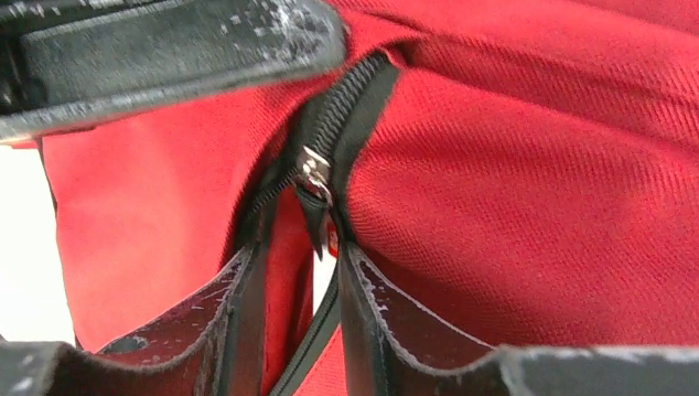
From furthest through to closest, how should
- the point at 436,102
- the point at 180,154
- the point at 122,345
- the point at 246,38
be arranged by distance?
1. the point at 180,154
2. the point at 436,102
3. the point at 246,38
4. the point at 122,345

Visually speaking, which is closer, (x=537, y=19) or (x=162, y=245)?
(x=537, y=19)

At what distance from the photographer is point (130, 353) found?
66 millimetres

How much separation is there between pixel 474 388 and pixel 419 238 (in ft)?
0.312

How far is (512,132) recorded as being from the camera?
12.8 cm

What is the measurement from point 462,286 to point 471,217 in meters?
0.019

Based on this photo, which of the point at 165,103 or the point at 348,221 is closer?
the point at 165,103

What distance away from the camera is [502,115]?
0.128 m

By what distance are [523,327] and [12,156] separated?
1.912ft

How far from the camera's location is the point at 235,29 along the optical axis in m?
0.106

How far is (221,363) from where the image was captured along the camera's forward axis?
0.223 feet

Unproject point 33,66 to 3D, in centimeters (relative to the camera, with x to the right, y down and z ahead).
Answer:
(-7.3, -3.0, 10.4)

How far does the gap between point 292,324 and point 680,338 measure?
0.366ft

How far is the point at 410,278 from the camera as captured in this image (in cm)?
13.6

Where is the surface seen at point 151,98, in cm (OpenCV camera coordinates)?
(-4.6, -2.3, 10.7)

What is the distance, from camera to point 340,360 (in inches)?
6.26

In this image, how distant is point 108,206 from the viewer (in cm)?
24.2

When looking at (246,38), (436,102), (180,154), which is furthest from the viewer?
(180,154)

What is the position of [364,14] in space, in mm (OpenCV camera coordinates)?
(4, -50, 130)

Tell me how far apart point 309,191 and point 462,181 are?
0.142ft

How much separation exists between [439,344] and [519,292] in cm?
6.3

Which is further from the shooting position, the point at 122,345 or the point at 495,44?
the point at 495,44

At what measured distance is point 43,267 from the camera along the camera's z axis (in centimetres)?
47.5
